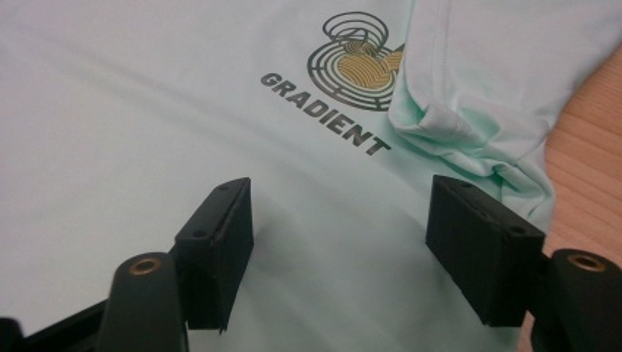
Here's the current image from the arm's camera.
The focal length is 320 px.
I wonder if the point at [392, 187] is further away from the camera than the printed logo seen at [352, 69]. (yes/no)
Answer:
No
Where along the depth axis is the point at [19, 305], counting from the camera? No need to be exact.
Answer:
10cm
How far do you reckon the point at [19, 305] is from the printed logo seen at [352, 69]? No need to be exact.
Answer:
15cm
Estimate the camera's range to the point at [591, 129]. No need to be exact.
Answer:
13cm
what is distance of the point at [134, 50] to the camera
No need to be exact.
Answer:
16cm
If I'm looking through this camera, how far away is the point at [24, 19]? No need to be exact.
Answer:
18cm
